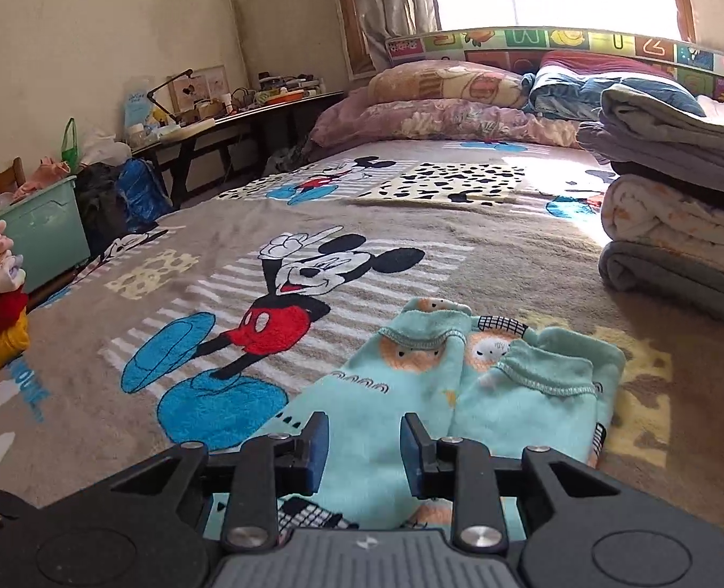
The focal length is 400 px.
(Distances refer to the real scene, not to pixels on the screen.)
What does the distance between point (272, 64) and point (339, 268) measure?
6.745 feet

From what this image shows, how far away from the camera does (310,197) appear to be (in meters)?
0.783

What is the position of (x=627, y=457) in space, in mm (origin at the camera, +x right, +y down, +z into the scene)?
(158, 93, 182)

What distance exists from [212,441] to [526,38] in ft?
5.446

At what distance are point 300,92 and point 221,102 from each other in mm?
451

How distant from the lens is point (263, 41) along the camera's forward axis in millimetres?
1913

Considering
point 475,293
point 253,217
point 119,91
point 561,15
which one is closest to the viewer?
point 475,293

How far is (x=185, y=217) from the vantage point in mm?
857

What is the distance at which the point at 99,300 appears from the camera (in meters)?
0.515

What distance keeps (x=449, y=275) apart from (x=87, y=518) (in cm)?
38.1

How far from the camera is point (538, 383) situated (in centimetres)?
22.6

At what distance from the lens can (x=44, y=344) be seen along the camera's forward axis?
42.7 cm

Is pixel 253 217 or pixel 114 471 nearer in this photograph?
pixel 114 471

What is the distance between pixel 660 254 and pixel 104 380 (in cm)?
54.9

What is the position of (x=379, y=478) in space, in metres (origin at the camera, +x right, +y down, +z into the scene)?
(0.008, 0.090, 0.180)

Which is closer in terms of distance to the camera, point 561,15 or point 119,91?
point 561,15

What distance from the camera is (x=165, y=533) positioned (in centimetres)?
4.9

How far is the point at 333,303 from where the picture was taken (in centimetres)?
38.4

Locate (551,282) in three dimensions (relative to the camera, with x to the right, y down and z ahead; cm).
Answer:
(18.4, -1.4, 35.7)

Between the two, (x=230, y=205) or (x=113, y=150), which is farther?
(x=113, y=150)

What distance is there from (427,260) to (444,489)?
35.7cm

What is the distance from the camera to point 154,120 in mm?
1513

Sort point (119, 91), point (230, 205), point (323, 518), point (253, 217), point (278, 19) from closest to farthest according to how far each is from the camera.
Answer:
point (323, 518)
point (253, 217)
point (230, 205)
point (119, 91)
point (278, 19)
